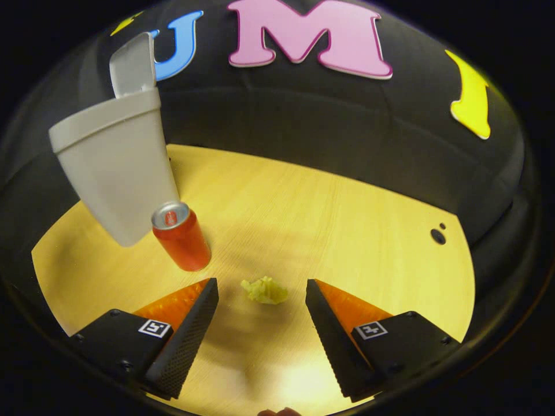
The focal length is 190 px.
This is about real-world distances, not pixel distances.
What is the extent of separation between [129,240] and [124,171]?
0.163 meters

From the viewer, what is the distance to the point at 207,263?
27.8cm

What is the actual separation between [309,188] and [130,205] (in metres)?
0.402

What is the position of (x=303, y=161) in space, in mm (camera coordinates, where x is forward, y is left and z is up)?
(529, -80, 156)

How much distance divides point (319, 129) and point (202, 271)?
1.463 feet

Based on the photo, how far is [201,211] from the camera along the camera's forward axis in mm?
379

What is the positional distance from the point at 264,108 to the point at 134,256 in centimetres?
50.0

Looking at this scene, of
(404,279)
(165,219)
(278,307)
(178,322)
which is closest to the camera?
(178,322)

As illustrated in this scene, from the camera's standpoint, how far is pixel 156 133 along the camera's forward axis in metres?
0.239

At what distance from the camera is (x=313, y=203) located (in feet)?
1.375

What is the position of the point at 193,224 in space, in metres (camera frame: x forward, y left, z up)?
(0.212, 0.105, -0.023)

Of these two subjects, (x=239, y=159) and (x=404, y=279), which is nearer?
(x=404, y=279)

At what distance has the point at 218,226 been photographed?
34.9 centimetres

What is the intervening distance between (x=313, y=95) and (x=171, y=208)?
405 mm

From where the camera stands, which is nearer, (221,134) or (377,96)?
(377,96)

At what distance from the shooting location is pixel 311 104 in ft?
1.232

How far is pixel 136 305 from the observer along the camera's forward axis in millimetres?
194

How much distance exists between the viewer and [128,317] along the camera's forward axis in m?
0.056

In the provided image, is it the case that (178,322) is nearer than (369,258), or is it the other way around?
(178,322)

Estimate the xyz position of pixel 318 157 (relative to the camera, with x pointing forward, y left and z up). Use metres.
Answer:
(0.500, -0.118, 0.163)

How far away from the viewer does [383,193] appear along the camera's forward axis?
1.550 ft

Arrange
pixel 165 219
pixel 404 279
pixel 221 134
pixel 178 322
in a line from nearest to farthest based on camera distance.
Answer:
pixel 178 322 → pixel 165 219 → pixel 404 279 → pixel 221 134

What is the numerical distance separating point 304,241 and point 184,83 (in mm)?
600
